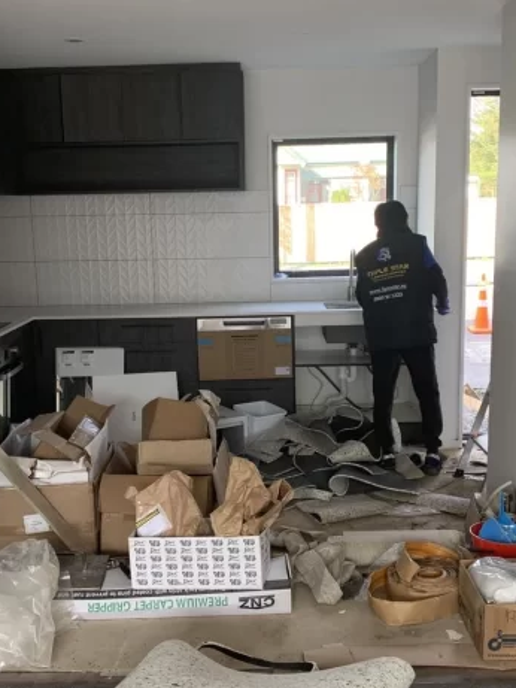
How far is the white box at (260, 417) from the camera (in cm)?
562.9
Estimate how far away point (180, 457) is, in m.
3.867
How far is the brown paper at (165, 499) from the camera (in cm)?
340.8
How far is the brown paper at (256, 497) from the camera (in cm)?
340.4
